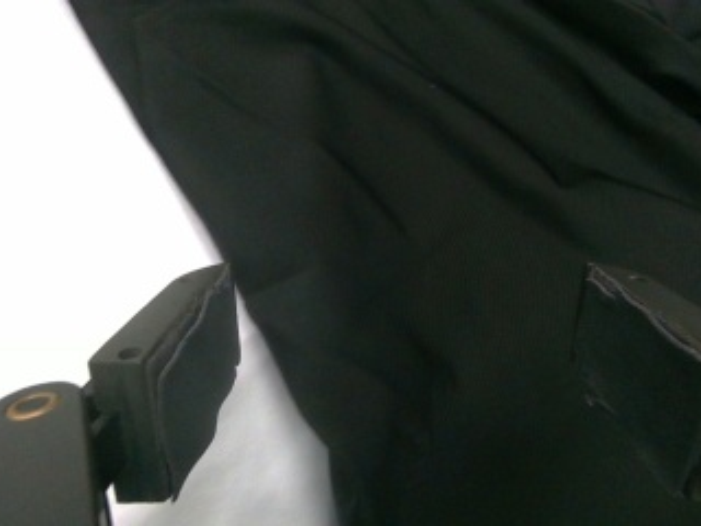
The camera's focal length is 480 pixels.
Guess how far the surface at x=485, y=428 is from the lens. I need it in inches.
4.5

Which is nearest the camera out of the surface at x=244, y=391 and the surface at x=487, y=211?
surface at x=244, y=391

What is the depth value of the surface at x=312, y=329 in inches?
4.6

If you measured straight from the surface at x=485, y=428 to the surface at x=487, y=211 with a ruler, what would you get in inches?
2.8

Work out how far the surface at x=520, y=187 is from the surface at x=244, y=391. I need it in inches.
4.4

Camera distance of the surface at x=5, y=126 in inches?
5.5

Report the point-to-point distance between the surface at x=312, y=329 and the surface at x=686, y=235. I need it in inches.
5.6

